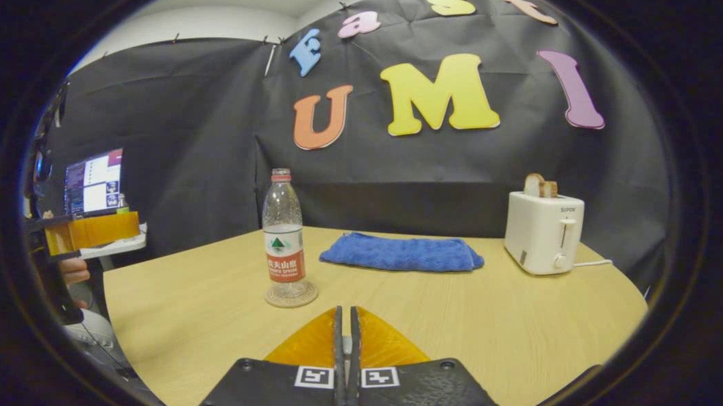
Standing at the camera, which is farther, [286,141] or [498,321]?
[286,141]

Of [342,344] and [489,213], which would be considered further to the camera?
[489,213]

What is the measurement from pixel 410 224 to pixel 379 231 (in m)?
0.120

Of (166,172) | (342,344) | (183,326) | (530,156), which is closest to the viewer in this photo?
(342,344)

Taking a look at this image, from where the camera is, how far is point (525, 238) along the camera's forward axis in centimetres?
33.8

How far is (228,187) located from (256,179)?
17.2 centimetres

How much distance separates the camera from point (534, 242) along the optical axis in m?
0.303

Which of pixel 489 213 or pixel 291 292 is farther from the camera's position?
pixel 489 213

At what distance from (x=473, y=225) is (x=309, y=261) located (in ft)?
1.522

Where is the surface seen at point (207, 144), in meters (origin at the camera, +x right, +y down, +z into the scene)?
(-0.806, -0.365, 0.906)

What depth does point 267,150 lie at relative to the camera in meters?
1.044

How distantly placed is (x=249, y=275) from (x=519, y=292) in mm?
506

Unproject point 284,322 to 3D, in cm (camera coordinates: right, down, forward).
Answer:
(-10.2, 18.1, 23.9)

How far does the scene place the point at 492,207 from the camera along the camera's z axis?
1.758 ft

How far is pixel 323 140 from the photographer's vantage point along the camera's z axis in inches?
33.38

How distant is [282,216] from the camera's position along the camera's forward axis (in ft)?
0.952

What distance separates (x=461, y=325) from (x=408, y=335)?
0.073 meters

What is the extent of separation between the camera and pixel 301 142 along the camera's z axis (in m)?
0.920

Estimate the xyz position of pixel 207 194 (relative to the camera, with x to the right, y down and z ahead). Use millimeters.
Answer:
(-783, -63, 919)

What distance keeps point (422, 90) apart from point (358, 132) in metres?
0.289

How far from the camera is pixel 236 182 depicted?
3.395 feet

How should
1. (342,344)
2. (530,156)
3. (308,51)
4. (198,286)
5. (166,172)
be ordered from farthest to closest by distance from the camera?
(308,51)
(166,172)
(530,156)
(198,286)
(342,344)

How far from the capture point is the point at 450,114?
1.851ft
